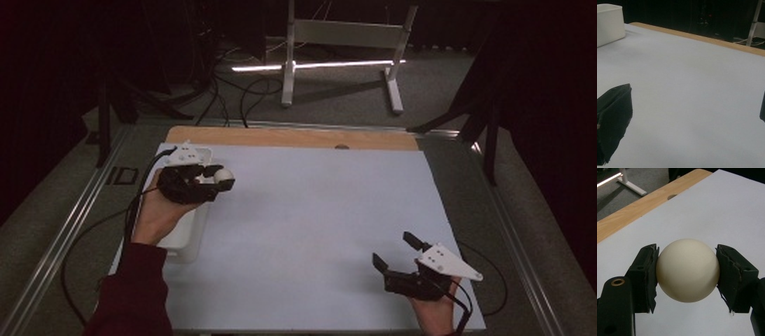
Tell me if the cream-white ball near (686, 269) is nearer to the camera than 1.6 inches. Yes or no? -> No
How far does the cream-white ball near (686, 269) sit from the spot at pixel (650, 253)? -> Around 1.0 inches, point to point.
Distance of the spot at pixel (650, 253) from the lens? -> It's about 3.7 inches away.
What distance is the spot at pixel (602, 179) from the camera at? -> Looks like 69.6 inches.
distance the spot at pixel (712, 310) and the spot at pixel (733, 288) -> Around 7.8 inches.
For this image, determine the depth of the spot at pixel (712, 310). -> Approximately 10.3 inches.
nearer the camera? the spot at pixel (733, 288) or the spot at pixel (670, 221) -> The spot at pixel (733, 288), I think.
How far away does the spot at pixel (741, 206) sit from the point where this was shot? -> It's roughly 17.9 inches from the lens.
